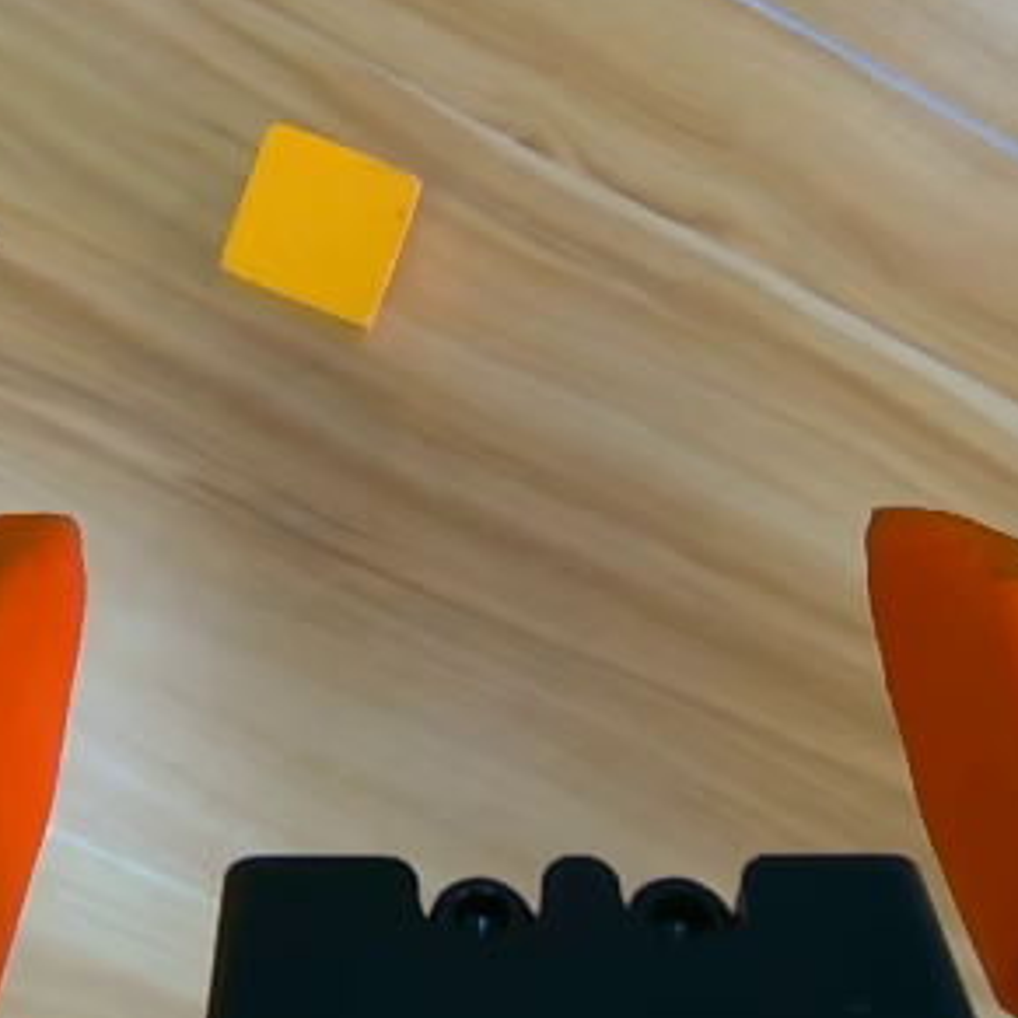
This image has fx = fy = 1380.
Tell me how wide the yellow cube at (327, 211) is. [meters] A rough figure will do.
0.04 meters
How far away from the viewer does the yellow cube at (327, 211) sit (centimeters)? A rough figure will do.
33 centimeters
